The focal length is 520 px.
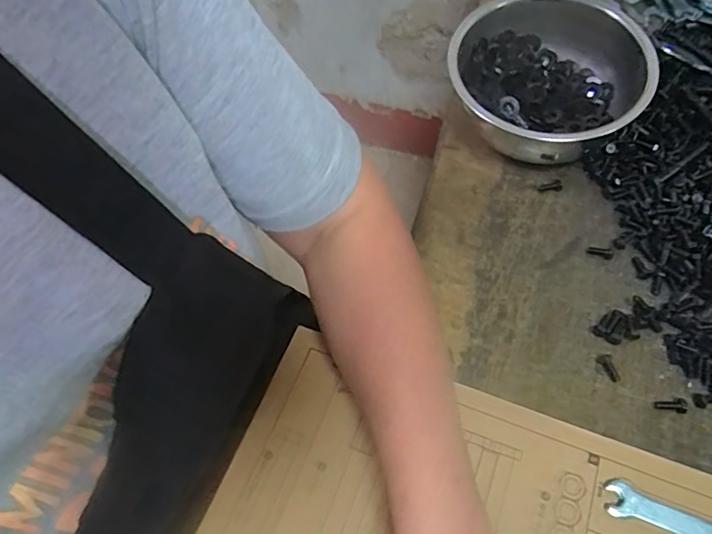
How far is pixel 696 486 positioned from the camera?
0.31 m

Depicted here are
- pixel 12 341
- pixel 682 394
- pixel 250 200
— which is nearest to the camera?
pixel 12 341

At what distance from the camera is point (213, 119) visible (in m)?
0.24

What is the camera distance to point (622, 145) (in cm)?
41.6

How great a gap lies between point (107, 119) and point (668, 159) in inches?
15.58

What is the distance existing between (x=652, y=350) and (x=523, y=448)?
0.12 meters

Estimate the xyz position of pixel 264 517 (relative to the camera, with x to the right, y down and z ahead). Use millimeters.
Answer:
(-54, 153, 330)

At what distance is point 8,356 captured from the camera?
19.6 centimetres

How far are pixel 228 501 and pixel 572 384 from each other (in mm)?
241

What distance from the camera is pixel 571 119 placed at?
0.42m

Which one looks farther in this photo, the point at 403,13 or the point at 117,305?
the point at 403,13

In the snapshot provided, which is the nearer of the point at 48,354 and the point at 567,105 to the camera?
the point at 48,354

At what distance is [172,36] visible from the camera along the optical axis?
0.698 ft

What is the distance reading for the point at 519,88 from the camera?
1.454 feet

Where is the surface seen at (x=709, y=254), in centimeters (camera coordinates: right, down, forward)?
(26.5, -1.0, 36.5)

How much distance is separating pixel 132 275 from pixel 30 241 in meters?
0.04

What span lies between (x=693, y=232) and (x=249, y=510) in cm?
36.7

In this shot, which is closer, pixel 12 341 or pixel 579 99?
pixel 12 341

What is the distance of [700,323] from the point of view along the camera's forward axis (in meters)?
0.35

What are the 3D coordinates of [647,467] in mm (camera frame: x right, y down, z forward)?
(189, 129, 319)

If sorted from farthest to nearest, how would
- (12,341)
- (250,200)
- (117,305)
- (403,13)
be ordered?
(403,13) > (250,200) > (117,305) > (12,341)

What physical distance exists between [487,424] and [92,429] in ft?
0.76

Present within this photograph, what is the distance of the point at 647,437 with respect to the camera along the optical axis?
1.084ft
